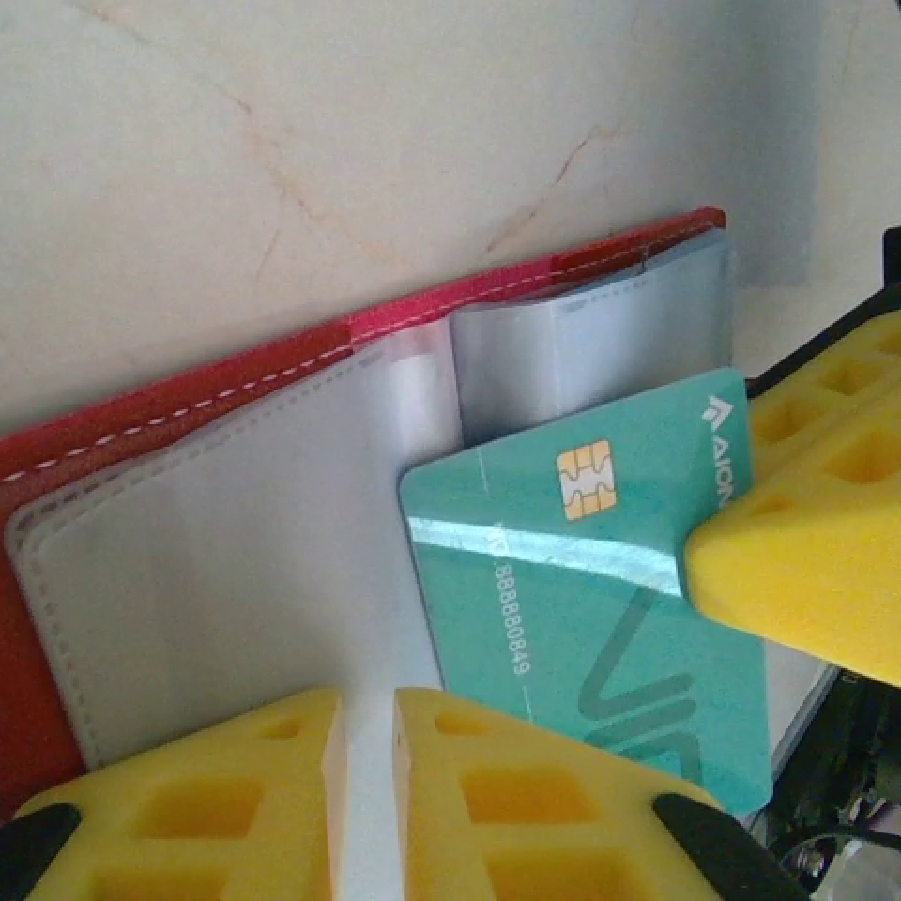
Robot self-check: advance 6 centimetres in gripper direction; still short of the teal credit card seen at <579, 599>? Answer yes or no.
No.
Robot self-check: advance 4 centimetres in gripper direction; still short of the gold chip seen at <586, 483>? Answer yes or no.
No.
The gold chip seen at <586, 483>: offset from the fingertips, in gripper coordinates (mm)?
32 millimetres right, 21 millimetres up, 25 millimetres forward.
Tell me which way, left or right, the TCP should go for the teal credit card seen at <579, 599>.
Right.
